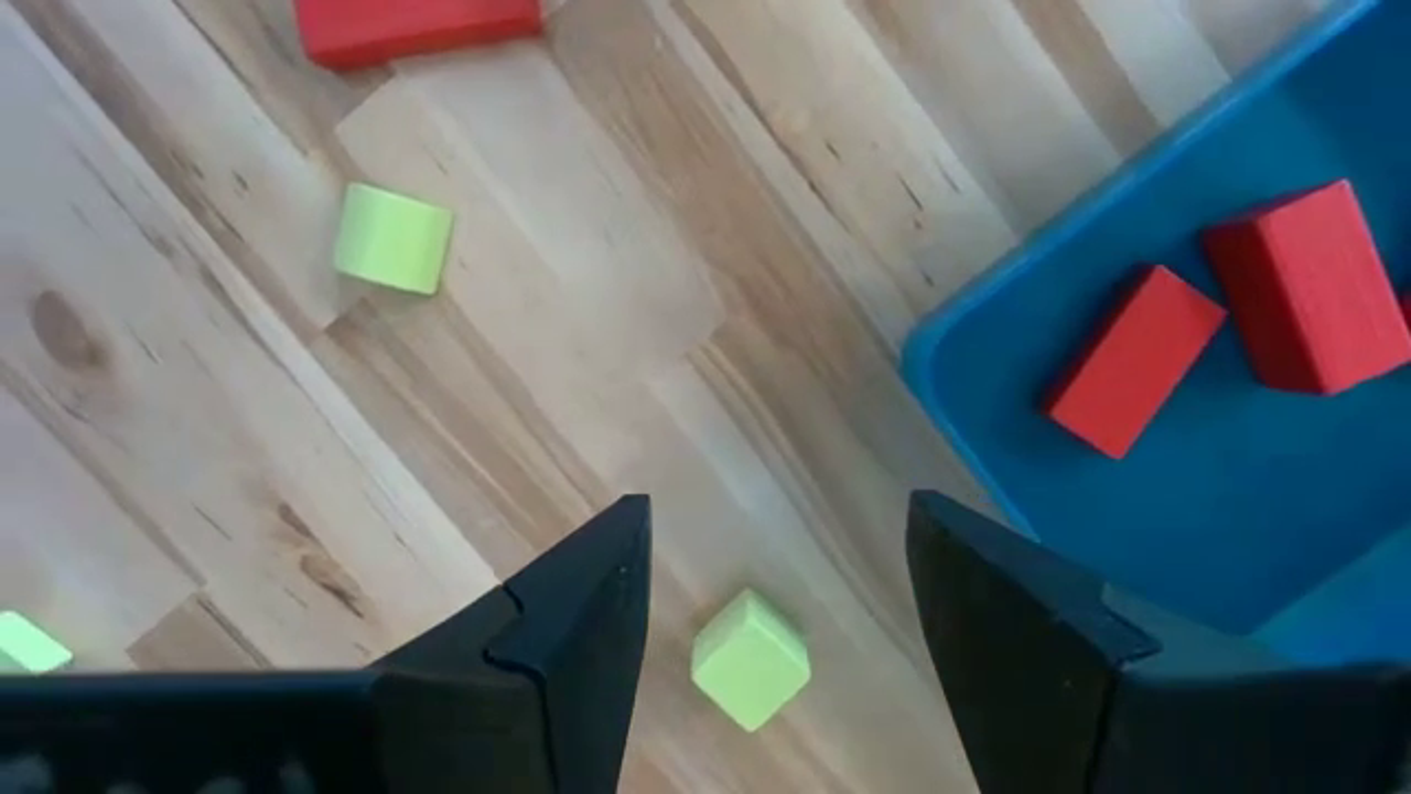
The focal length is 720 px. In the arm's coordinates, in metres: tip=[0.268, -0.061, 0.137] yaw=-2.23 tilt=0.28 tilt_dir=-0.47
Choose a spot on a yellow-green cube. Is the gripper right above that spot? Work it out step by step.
Yellow-green cube: pixel (748, 656)
Going straight down, the gripper lands at: (771, 414)
Offset right in the picture: about -0.007 m
Offset up in the picture: about -0.076 m
Picture right, in the arm's axes = (cos(yaw), sin(yaw)) = (cos(-2.23), sin(-2.23)) = (-0.612, -0.790)
Picture up, in the arm's axes = (-sin(yaw), cos(yaw)) = (0.790, -0.612)
Move = offset right * picture right + offset up * picture up = -0.007 * (-0.612, -0.790) + (-0.076) * (0.790, -0.612) = (-0.056, 0.052) m
Target = tip + move = (0.268, -0.061) + (-0.056, 0.052) = (0.212, -0.009) m
Length of the move = sqrt((-0.056)^2 + 0.052^2) = 0.076 m
Lined up (within 0.02 m)? 0.076 >= 0.02, so no
